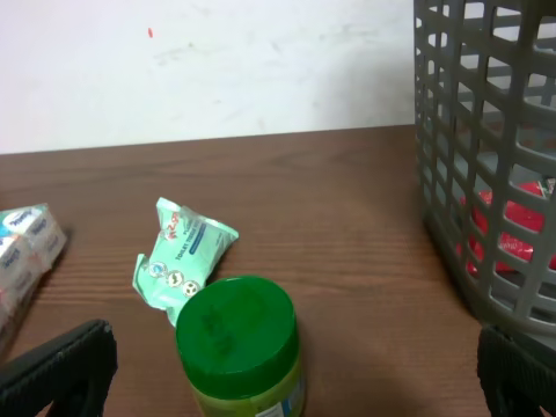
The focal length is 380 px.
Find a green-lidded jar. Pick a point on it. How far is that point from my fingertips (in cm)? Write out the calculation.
Where the fingertips would meet: at (290, 342), depth ≈ 9.5 cm
Green-lidded jar: at (236, 326), depth ≈ 20.3 cm
Forward = object depth - fingertip depth = 20.3 - 9.5 = 10.8 cm
Right of the fingertips ≈ -3.0 cm
Down from the fingertips ≈ 2.9 cm
Straight-line distance = √(forward² + right² + down²) = √(10.8² + (-3.0)² + 2.9²) = 11.6 cm
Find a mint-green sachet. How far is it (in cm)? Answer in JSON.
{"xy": [195, 239], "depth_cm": 33.7}
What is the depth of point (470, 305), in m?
0.291
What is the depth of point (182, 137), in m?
0.624
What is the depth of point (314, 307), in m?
0.314
